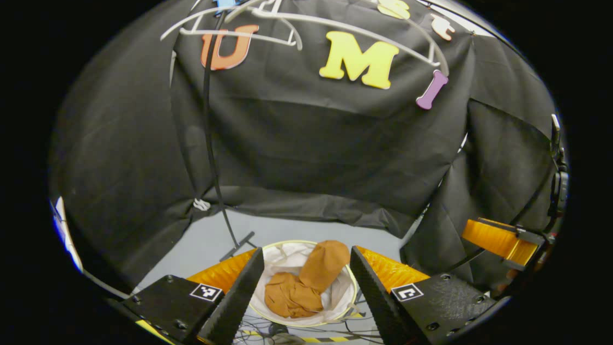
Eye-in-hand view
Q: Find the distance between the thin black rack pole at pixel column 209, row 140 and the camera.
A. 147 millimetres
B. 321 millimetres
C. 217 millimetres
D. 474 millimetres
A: D.
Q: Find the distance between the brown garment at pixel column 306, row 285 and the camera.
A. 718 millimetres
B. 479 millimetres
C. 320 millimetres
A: B.
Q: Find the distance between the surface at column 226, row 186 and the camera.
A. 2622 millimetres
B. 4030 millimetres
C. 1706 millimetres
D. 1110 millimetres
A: D.
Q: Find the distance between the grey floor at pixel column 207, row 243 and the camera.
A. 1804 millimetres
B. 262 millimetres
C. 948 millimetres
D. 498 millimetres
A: C.
